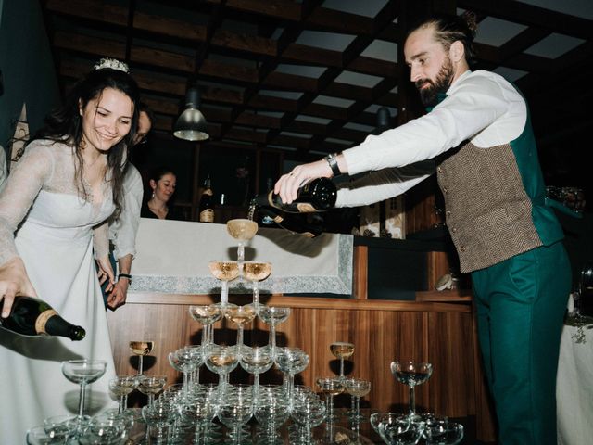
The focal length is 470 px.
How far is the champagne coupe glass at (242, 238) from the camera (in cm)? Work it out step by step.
Opposite edges: (242, 218), (241, 263)
Real size ≈ 14.8 cm
Apparent size = sqrt((242 - 241)^2 + (263 - 218)^2) = 45 px
Distance from the camera = focal length * real size / apparent size = 470 * 14.8 / 45 = 154.6 cm
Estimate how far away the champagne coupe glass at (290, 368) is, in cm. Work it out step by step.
Opposite edges: (307, 354), (288, 403)
Real size ≈ 16.0 cm
Apparent size = sqrt((307 - 288)^2 + (403 - 354)^2) = 53 px
Distance from the camera = focal length * real size / apparent size = 470 * 16.0 / 53 = 141.9 cm
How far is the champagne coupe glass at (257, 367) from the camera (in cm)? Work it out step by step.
Opposite edges: (241, 354), (259, 391)
Real size ≈ 12.0 cm
Apparent size = sqrt((259 - 241)^2 + (391 - 354)^2) = 41 px
Distance from the camera = focal length * real size / apparent size = 470 * 12.0 / 41 = 137.6 cm
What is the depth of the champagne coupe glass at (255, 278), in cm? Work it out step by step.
Opposite edges: (256, 261), (256, 310)
Real size ≈ 16.2 cm
Apparent size = 310 - 261 = 49 px
Distance from the camera = focal length * real size / apparent size = 470 * 16.2 / 49 = 155.4 cm
